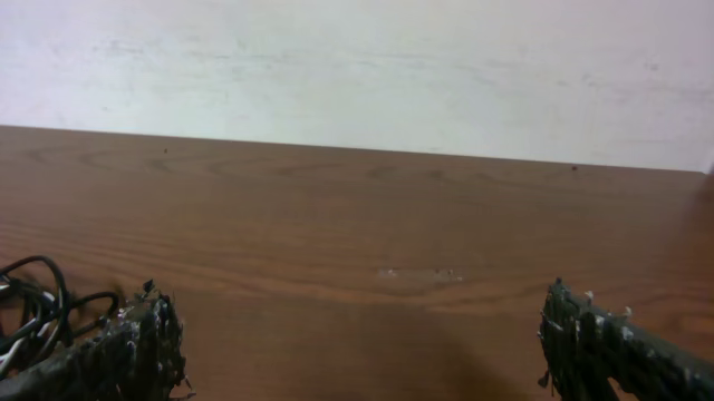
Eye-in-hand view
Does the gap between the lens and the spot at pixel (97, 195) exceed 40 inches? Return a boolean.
False
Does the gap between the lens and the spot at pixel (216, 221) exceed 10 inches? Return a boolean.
True
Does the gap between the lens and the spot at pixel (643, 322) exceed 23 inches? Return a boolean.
False
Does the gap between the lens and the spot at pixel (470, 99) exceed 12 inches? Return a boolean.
True
